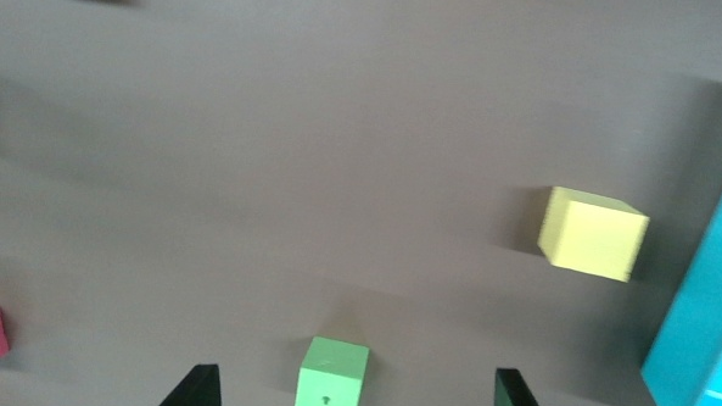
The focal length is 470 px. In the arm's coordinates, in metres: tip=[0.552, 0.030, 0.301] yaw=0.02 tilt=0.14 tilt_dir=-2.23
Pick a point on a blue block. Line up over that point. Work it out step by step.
Blue block: at (712, 360)
Going straight down, the gripper lands at: (406, 196)
Offset right in the image ≈ 0.254 m
Offset up in the image ≈ -0.114 m
Image right, in the arm's axes = (cos(yaw), sin(yaw)) = (cos(0.02), sin(0.02)) = (1.000, 0.020)
Image up, in the arm's axes = (-sin(yaw), cos(yaw)) = (-0.020, 1.000)
Move = offset right × image right + offset up × image up = 0.254 × (1.000, 0.020) + (-0.114) × (-0.020, 1.000) = (0.256, -0.109) m
Target = tip + move = (0.552, 0.030) + (0.256, -0.109) = (0.808, -0.079) m
Length of the move = √(0.256² + (-0.109)²) = 0.278 m
Lined up to begin with (within 0.02 m)? 0.278 ≥ 0.02, so no
